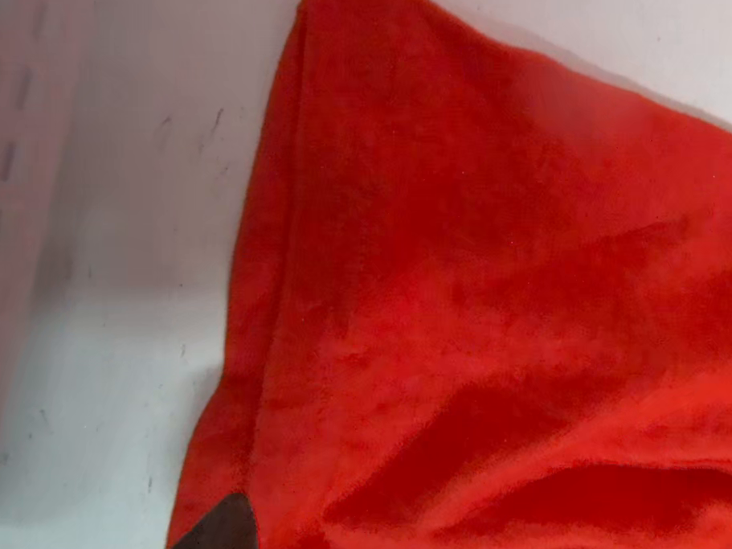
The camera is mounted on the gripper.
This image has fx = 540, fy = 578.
Is the point at column 321, row 459 out past 0.27 metres from the camera?
no
Is the point at column 194, row 195 out past 0.1 metres from the camera?
yes
Is the point at column 458, row 261 out past 0.3 metres from the camera?
no
Is the point at column 673, row 72 out past 0.2 metres from the camera?
no
Is the point at column 574, row 225 out past 0.09 metres from the camera?
yes
Is the point at column 595, row 24 out past 0.23 metres from the camera?
no
Give the depth of the point at column 415, row 424 relative to the camera. Report lengths in m. Tell me briefly.
The depth is 0.147 metres.
How far are the point at column 415, row 424 and the point at column 458, row 261 from each other? Report lengths in m. Tell me briefly.
Close to 0.042 metres.
